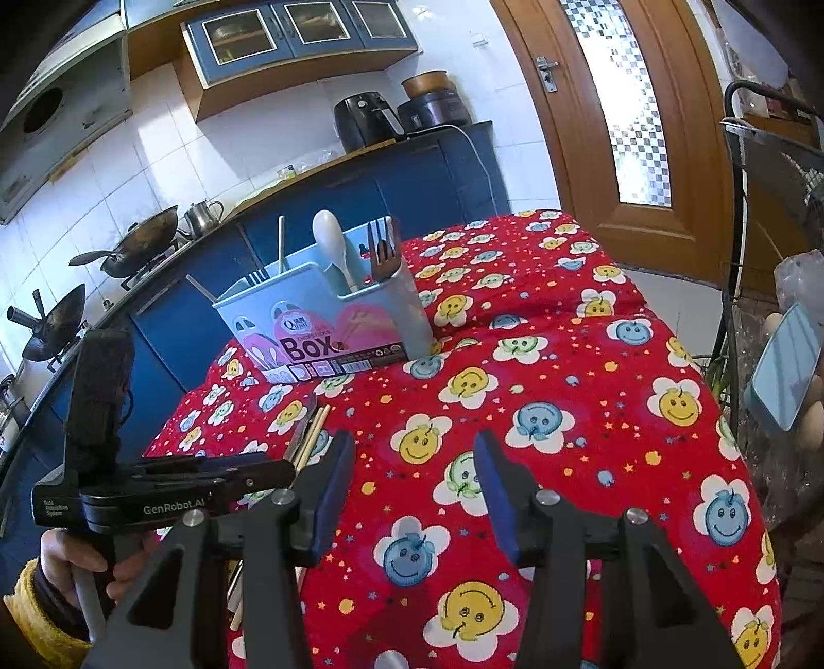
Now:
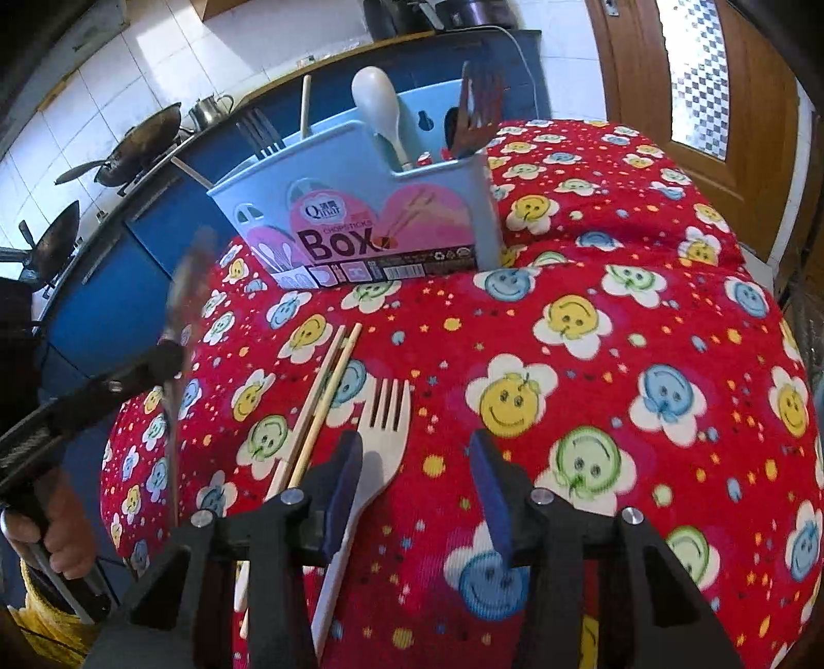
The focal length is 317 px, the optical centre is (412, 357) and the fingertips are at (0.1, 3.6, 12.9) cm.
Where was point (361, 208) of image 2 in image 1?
[321, 322]
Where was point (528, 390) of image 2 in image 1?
[431, 434]
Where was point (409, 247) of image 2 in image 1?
[357, 348]
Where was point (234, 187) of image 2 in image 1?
[232, 304]
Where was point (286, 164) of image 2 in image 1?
[268, 291]
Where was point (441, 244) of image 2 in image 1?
[378, 344]
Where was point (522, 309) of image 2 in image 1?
[434, 382]
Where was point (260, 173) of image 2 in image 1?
[251, 296]
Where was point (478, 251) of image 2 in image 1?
[405, 346]
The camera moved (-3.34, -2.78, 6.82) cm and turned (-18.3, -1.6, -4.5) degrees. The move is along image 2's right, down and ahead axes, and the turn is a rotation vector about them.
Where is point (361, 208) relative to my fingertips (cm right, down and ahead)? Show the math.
In image 1: (321, 322)
Lens distortion: small
With the camera's turn undone = (321, 322) rotated by (18.3, 1.6, 4.5) degrees = (330, 205)
Parallax in x = 330 - 361 = -31 px
Pixels from centre = 330 - 412 = -82 px
Depth = (focal length · move right - pixels from centre · move ahead) / parallax = (317 · (-3.34) - (-82) · 6.82) / (-31) = (-1058.78 - (-559.24)) / (-31) = -499.54 / (-31) = 16.1 cm
Right of the camera ≈ -2.9 cm
Down from the camera ≈ -8.3 cm
From the fingertips = (right, down, depth) - fingertips = (-2.9, -8.3, 16.1) - (0.1, 3.6, 12.9) = (-3.0, -11.9, 3.2) cm
Between the fingers? no
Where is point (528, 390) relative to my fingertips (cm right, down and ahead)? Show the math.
In image 1: (431, 434)
Lens distortion: small
With the camera's turn undone = (431, 434) rotated by (18.3, 1.6, 4.5) degrees = (437, 333)
Parallax in x = 437 - 528 = -91 px
Pixels from centre = 437 - 412 = 25 px
Depth = (focal length · move right - pixels from centre · move ahead) / parallax = (317 · (-3.34) - 25 · 6.82) / (-91) = (-1058.78 - 170.5) / (-91) = -1229.28 / (-91) = 13.5 cm
Right of the camera ≈ 5.2 cm
Down from the camera ≈ 1.5 cm
From the fingertips = (right, down, depth) - fingertips = (5.2, 1.5, 13.5) - (0.1, 3.6, 12.9) = (5.1, -2.1, 0.6) cm
Between the fingers? no
